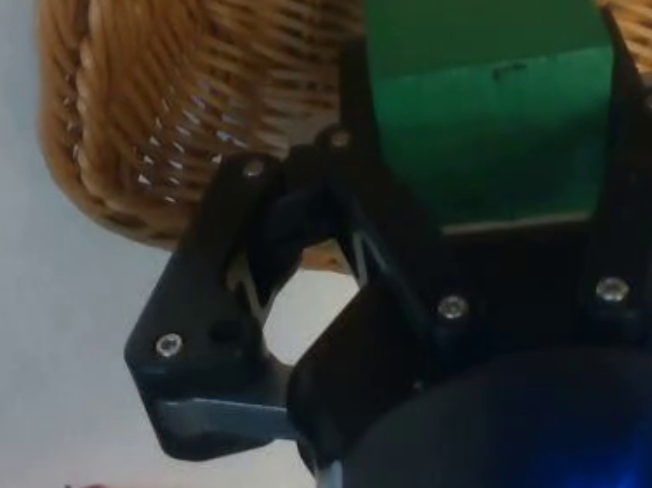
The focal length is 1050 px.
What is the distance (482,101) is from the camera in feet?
0.617

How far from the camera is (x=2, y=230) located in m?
0.338

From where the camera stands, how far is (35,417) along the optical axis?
39.4 cm

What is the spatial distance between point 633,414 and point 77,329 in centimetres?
28.1

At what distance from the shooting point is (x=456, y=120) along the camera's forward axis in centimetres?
19.1

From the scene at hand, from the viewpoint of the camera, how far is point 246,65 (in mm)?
289

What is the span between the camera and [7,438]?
40.1 centimetres

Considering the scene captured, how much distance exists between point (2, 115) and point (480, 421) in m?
0.231

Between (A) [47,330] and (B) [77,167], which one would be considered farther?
(A) [47,330]

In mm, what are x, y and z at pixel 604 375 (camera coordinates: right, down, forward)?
(31, 15, 118)

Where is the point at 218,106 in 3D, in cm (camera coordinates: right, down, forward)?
(-2.9, -3.7, 28.5)

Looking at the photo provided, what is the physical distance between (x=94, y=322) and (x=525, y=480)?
27.6 cm

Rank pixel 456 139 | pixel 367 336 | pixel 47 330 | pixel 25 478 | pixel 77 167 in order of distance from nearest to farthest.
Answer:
pixel 367 336, pixel 456 139, pixel 77 167, pixel 47 330, pixel 25 478

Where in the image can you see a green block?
(480,37)

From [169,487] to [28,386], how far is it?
7.7cm

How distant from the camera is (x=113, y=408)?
0.395 metres

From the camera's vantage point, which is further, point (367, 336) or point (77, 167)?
point (77, 167)

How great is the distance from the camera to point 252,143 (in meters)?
0.286
